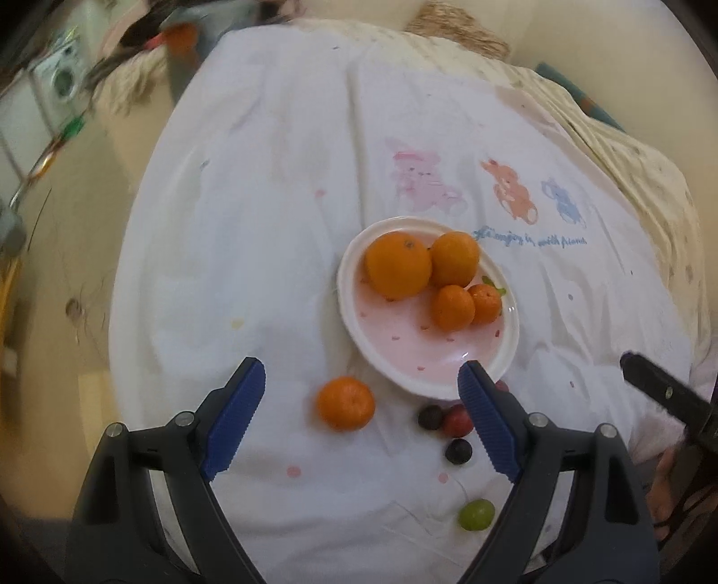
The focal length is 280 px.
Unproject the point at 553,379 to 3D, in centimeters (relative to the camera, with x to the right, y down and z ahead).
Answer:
(22.5, 10.7, 25.3)

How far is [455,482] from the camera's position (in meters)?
0.186

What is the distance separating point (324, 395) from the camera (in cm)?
19.0

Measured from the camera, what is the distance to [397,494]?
17.4 centimetres

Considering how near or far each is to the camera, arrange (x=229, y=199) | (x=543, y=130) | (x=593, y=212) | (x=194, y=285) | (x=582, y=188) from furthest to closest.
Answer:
(x=543, y=130) > (x=582, y=188) > (x=593, y=212) > (x=229, y=199) > (x=194, y=285)

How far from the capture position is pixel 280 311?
0.223 m

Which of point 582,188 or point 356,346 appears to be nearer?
point 356,346

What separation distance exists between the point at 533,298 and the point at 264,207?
33.5 centimetres

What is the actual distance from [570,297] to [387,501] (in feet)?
1.161

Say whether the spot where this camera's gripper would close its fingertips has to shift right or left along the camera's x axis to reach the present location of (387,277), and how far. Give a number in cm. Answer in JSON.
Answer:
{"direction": "right", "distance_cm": 2.4}

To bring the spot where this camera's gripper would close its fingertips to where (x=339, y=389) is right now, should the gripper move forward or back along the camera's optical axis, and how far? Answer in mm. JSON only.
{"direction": "forward", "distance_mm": 60}

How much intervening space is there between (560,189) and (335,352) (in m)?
0.559

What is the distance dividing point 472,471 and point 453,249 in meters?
0.212

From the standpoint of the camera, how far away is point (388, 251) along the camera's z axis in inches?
9.36

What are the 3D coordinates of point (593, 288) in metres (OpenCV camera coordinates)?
(0.376, 0.001, 0.328)

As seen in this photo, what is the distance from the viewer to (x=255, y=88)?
1.049 ft

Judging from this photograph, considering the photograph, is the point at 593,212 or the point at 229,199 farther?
the point at 593,212

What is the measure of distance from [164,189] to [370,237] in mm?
236

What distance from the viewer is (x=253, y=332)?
0.205 meters

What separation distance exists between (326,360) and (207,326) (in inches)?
3.97

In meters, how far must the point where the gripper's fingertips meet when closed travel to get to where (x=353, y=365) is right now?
0.099

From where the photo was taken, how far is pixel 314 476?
17.0cm

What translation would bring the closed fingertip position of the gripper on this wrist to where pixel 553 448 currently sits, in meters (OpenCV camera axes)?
(0.055, 0.011, -0.076)

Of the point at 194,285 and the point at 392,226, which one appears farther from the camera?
the point at 392,226

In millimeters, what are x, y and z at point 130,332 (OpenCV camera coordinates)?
(-215, 41, 191)

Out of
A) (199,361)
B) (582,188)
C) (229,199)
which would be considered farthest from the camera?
(582,188)

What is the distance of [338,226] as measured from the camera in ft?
0.931
